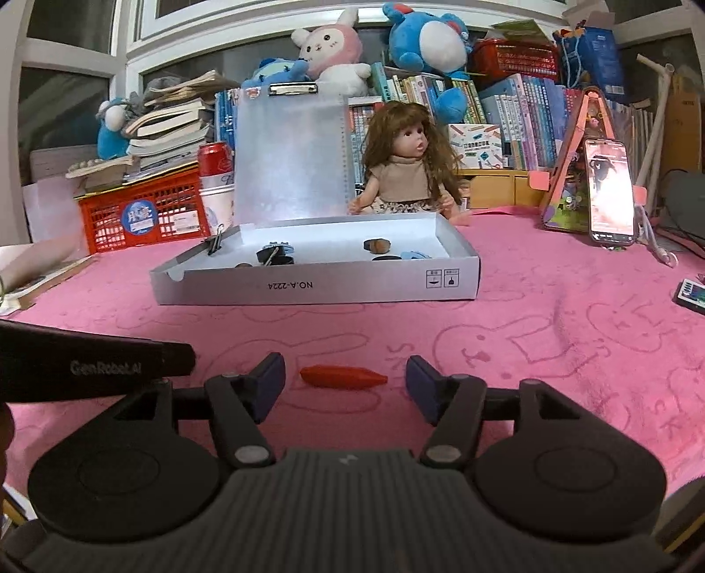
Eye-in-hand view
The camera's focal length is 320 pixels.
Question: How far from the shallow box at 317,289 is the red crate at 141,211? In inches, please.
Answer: I'd say 22.9 in.

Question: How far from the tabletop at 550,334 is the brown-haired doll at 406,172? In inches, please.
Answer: I'd say 16.6 in.

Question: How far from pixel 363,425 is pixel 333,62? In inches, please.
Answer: I'd say 29.2 in.

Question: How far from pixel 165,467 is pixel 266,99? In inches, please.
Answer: I'd say 26.3 in.

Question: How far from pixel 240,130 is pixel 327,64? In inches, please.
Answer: I'd say 10.3 in.

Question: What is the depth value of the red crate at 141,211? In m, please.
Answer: The camera is 0.613 m from the red crate at 141,211.

